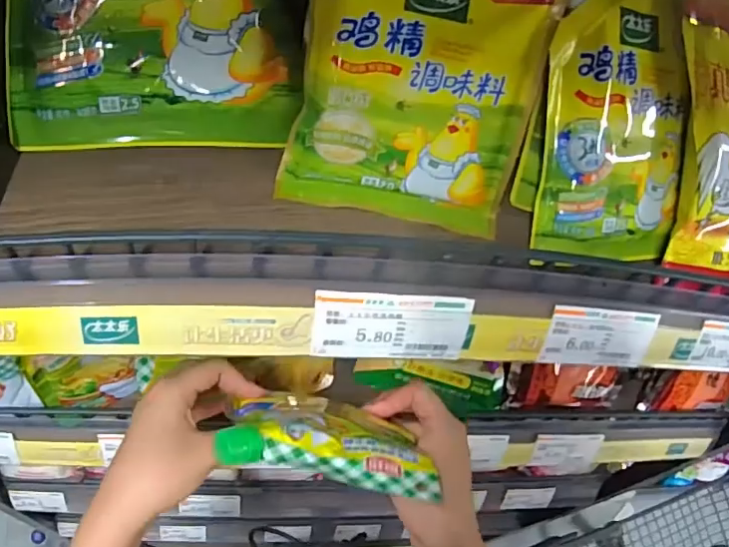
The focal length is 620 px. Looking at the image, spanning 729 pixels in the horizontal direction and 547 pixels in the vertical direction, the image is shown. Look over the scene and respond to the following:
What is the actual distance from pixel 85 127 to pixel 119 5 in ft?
0.250

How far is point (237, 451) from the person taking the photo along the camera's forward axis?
0.321 metres

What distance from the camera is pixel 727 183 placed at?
329mm

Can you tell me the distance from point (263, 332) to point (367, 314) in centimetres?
5.5

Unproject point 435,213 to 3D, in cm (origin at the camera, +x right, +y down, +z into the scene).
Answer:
(4.0, -3.4, 34.6)

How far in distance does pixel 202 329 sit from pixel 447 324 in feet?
0.430

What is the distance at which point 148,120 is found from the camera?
324 millimetres

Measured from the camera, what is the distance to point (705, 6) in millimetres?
298

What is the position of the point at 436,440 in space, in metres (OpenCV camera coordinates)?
(0.050, 0.110, 0.403)

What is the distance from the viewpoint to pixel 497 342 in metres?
0.348

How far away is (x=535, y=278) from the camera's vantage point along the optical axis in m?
0.341

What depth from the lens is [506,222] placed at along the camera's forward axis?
1.172ft

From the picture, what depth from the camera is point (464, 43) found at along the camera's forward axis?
11.56 inches

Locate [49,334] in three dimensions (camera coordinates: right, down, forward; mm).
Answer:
(-165, 28, 293)

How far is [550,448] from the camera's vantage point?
1.916ft

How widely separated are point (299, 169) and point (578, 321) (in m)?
0.181
